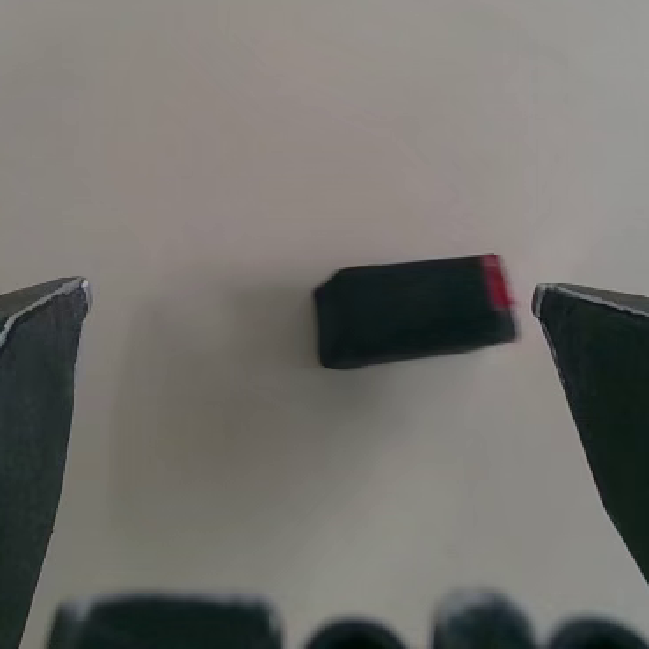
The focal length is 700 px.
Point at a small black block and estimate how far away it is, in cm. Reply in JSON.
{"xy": [435, 306], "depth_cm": 11.6}
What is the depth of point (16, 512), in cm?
7.1
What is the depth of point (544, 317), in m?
0.10
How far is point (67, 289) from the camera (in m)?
0.09
